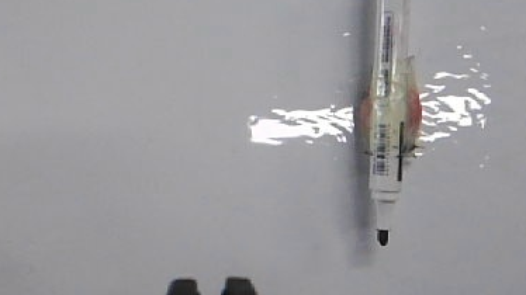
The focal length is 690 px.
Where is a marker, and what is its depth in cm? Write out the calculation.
Position in the image: (393, 107)
Edge pixels: (367, 98), (418, 98)
Size in the image = 418 - 367 = 51 px
True size ~ 2.5 cm
Depth = focal length * true size / size in the image = 690 * 2.5 / 51 = 33.8 cm
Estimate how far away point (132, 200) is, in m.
0.34
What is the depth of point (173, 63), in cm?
34.1
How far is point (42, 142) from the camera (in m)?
0.34
